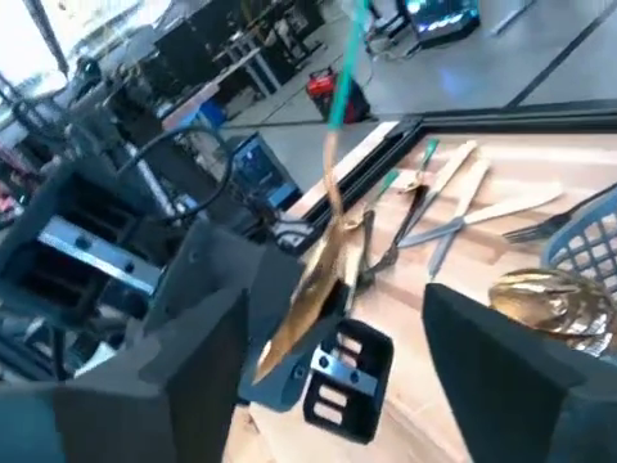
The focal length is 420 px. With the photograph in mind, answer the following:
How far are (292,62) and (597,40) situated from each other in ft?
12.49

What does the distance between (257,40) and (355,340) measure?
5517 mm

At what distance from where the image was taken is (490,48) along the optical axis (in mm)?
2836

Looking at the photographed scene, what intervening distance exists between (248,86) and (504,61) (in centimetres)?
337.6

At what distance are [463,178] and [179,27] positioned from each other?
5.12 metres

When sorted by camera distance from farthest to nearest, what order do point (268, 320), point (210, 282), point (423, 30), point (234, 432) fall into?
point (423, 30), point (234, 432), point (210, 282), point (268, 320)

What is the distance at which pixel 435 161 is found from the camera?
2.274 ft

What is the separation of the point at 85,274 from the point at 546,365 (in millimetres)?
170

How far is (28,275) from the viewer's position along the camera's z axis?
0.17 m

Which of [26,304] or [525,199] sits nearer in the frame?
[26,304]

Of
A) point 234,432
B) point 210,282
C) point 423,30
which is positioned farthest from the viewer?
point 423,30

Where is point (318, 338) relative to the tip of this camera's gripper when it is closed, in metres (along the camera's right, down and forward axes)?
(-0.004, 0.034, 0.091)

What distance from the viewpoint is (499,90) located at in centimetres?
232.0

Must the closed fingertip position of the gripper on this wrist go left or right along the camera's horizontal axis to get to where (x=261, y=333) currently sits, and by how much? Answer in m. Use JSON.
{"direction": "left", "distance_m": 0.025}

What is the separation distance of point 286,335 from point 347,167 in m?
0.75

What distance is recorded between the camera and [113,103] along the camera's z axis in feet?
1.24

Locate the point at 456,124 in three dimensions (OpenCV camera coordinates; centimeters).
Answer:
(25.2, -18.2, 71.0)

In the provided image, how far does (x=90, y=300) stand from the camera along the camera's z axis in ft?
0.56

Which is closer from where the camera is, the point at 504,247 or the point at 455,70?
the point at 504,247

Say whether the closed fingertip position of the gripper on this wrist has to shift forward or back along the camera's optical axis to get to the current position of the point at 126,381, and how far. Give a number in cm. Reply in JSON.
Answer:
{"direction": "back", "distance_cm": 5.2}

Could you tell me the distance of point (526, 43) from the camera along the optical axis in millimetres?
2566

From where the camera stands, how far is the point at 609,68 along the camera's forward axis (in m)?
1.86

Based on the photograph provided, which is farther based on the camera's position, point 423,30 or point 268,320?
point 423,30

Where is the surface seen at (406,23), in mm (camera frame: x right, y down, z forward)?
(973, -2057, 4118)

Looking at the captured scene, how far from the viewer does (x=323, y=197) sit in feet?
2.63

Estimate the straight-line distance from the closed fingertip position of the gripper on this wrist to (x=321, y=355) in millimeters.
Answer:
105

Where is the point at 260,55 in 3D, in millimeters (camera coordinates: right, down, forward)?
(-596, -2162, 5102)
